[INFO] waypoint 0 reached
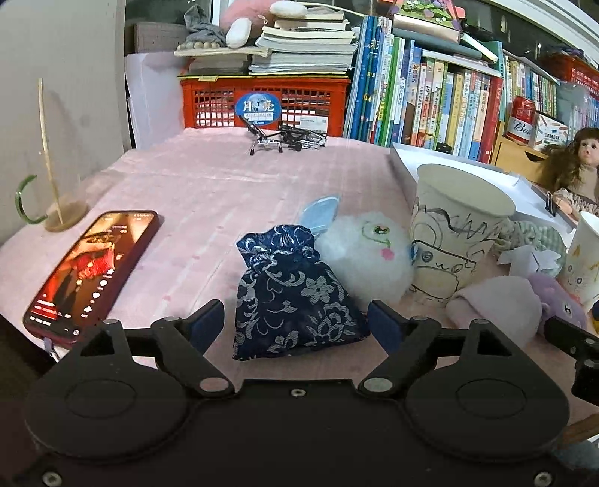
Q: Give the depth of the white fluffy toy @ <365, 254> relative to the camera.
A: 0.179m
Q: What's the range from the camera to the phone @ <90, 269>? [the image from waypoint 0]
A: 0.185m
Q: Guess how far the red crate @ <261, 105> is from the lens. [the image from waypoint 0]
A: 0.562m
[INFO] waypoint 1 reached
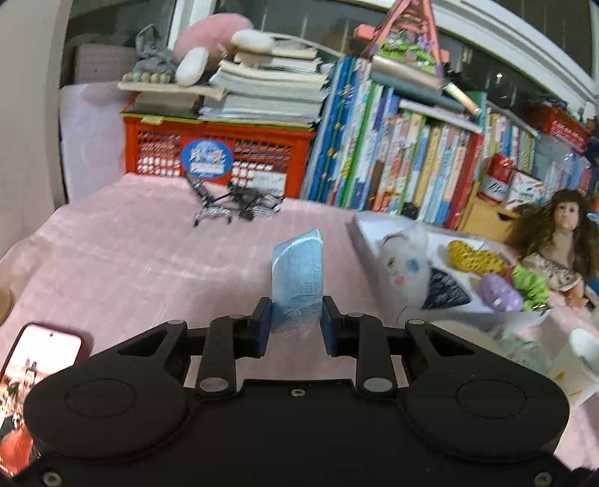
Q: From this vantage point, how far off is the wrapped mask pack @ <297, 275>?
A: 0.138m
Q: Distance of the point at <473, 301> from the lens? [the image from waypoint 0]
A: 0.160m
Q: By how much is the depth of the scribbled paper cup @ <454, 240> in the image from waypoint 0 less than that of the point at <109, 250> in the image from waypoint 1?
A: 0.133m
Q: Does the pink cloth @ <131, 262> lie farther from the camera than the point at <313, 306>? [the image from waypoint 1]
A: yes
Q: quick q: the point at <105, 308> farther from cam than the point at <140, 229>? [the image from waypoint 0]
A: no
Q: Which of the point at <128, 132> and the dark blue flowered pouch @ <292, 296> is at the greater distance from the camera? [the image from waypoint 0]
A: the point at <128, 132>
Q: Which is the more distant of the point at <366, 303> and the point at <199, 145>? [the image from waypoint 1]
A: the point at <199, 145>
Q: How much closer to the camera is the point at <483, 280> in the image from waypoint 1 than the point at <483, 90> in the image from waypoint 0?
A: 0.146m
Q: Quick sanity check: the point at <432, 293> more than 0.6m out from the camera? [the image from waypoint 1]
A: no
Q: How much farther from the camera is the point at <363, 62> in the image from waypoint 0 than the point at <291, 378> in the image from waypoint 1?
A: 0.289m
